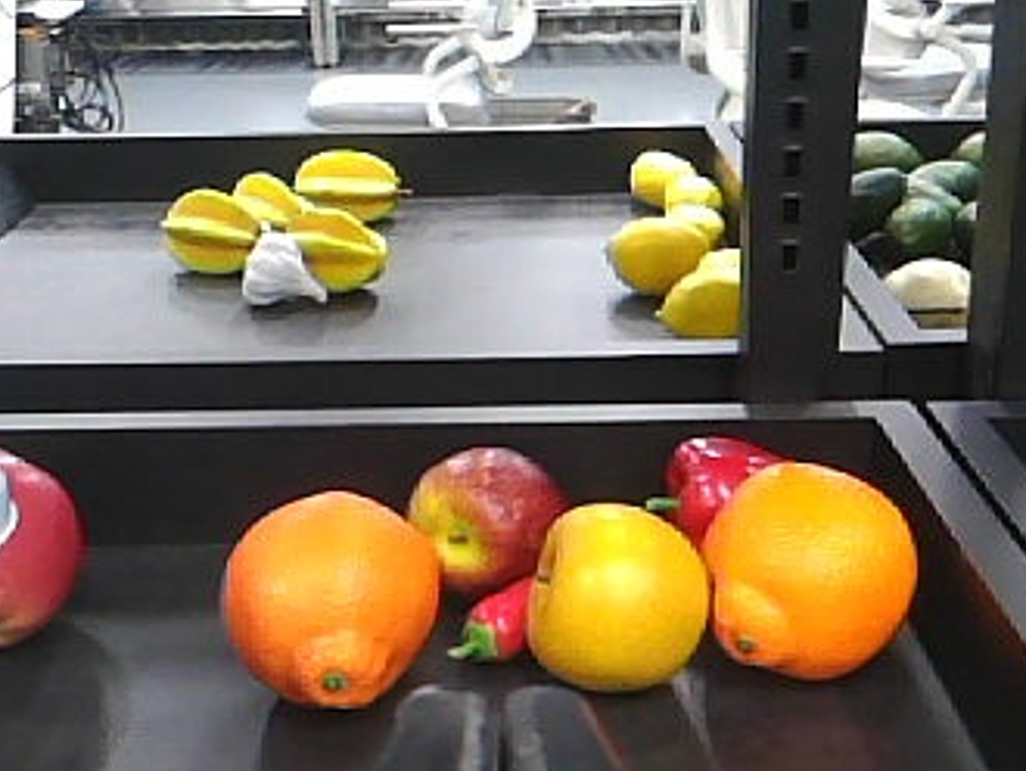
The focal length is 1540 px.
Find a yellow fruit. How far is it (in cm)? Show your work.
Pixel: (617, 610)
Edge pixels: (618, 505), (618, 688)
Size in the image = 688 - 505 = 183 px
Real size ≈ 8.0 cm
Depth = focal length · real size / size in the image = 1540 · 8.0 / 183 = 67.3 cm
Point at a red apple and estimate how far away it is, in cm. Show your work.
Pixel: (486, 502)
Edge pixels: (457, 452), (521, 573)
Size in the image = √((521 - 457)² + (573 - 452)²) = 137 px
Real size ≈ 6.9 cm
Depth = focal length · real size / size in the image = 1540 · 6.9 / 137 = 77.6 cm
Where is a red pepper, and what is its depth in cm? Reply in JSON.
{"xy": [492, 626], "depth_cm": 70.8}
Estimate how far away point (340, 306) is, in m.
1.254
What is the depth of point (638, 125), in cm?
155.4
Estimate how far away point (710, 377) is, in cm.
92.2
